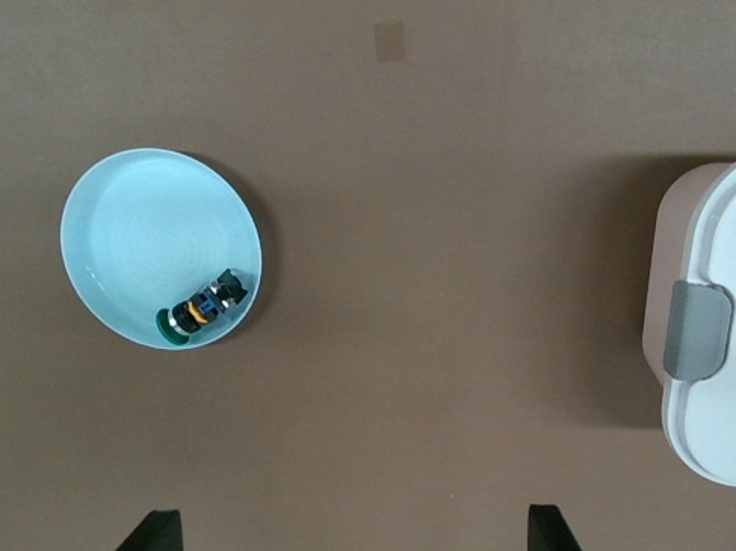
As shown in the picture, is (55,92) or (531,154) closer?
(531,154)

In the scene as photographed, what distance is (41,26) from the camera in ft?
1.690

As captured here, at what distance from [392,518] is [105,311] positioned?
1.161 ft

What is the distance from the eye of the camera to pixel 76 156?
542mm

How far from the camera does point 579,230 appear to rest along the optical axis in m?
0.505

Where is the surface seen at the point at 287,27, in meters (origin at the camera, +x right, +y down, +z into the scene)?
(-0.065, -0.204, 0.491)

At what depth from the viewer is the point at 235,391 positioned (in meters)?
0.585

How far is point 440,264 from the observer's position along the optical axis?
1.730 feet

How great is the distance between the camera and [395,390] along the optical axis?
0.564 m

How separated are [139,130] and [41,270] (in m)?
0.174

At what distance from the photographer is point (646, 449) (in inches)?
21.64

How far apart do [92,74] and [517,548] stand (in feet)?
2.004

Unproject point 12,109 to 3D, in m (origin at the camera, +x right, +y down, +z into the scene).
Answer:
(-0.315, -0.147, 0.537)

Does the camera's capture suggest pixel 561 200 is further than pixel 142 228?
No

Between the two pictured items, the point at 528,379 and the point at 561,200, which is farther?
the point at 528,379

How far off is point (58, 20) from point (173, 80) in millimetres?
107

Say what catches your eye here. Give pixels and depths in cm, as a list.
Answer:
- light blue plate (136,216): 54.8 cm
- small black switch (203,310): 52.2 cm

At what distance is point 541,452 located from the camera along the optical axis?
563mm
